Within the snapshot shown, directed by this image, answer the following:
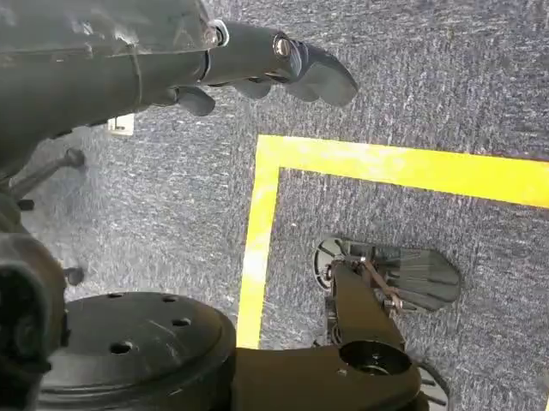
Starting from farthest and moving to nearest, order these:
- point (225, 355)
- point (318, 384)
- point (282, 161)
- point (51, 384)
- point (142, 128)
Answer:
1. point (142, 128)
2. point (282, 161)
3. point (318, 384)
4. point (225, 355)
5. point (51, 384)

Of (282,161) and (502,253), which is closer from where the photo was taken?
(502,253)

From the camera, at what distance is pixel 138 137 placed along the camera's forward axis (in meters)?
0.919

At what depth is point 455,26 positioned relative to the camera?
503 millimetres

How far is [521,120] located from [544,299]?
22.8cm

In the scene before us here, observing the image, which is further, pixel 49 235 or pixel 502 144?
pixel 49 235

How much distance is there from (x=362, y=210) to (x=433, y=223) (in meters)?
0.109

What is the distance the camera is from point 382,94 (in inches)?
22.29

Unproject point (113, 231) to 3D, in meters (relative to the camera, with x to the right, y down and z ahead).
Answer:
(-0.445, 0.072, 1.006)

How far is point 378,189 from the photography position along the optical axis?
0.577 m

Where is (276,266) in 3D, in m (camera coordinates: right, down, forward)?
(0.004, 0.118, 0.707)

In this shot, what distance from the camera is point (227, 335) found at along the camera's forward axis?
0.167 m

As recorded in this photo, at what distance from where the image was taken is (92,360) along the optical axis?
13.0cm

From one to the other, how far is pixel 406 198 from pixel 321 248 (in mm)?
163

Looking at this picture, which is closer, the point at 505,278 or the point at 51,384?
the point at 51,384

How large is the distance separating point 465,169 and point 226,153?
1.456ft

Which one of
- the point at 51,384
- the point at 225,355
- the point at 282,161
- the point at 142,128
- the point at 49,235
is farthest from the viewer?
the point at 49,235

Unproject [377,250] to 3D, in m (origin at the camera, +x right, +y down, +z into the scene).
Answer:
(0.159, 0.069, 0.570)

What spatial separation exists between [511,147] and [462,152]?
57mm

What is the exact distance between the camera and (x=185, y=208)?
84.0cm

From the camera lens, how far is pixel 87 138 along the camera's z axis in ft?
3.429

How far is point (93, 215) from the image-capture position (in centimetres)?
105.7
